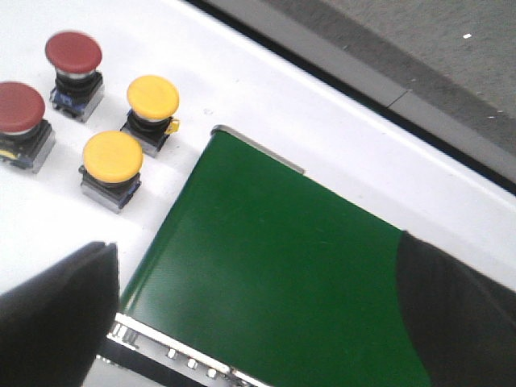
Q: With pixel x increasing to the right, is the red button near (72, 52)'s x-coordinate minus the image centre's x negative or positive?
(A) negative
(B) positive
A: A
Q: From the camera's perspective, should a hand pushing the red button near (72, 52) sideways toward the gripper start on its right or left side?
(A) right
(B) left
A: B
Q: Scanning the photo bottom row first and moving up, which gets encountered earlier, the red button near (72, 52) or the yellow button near (111, 153)?
(A) the yellow button
(B) the red button
A: A
